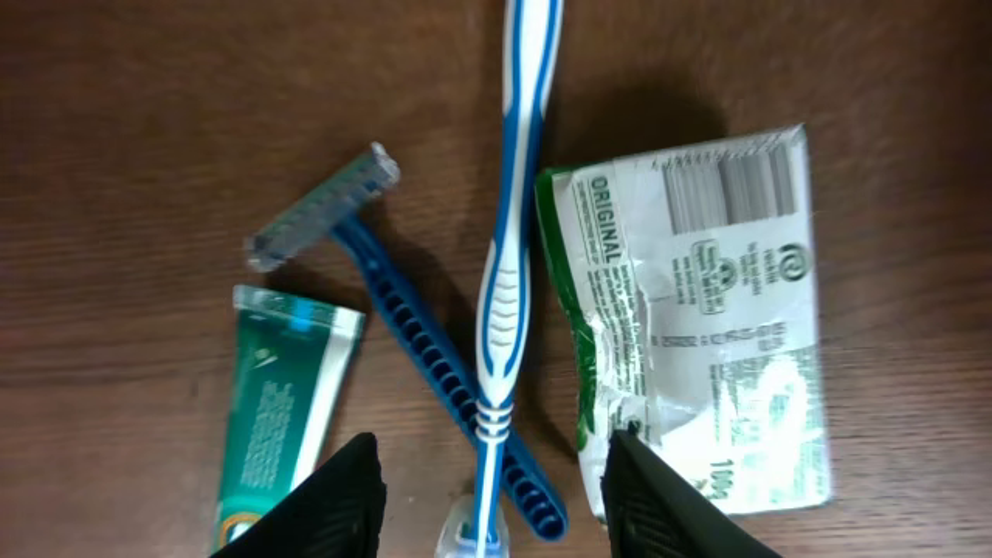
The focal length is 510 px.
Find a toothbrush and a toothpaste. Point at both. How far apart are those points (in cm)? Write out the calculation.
Toothbrush: at (532, 24), depth ≈ 11.9 cm
Toothpaste: at (298, 332), depth ≈ 13.7 cm
Offset across the image ≈ 9.8 cm
Depth offset = 13.7 - 11.9 = 1.8 cm
Straight-line distance = sqrt(offset across the image^2 + depth offset^2) = sqrt(9.8^2 + 1.8^2) = 10.0 cm
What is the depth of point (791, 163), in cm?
9.9
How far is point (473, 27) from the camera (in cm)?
12.9
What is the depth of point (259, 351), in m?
0.14
